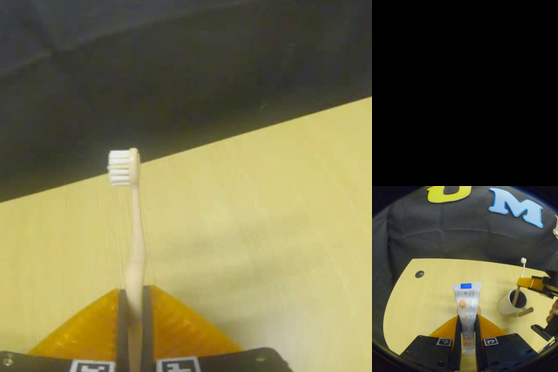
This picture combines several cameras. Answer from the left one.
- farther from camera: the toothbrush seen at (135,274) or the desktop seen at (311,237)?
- The desktop.
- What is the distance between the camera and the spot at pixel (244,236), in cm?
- 29.3 centimetres.
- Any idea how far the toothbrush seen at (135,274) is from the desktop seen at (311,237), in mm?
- 211 millimetres.
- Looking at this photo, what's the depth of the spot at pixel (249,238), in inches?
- 11.4 inches.
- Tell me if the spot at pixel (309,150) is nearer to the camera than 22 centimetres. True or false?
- False.
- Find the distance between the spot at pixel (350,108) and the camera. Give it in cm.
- 39.1 centimetres.
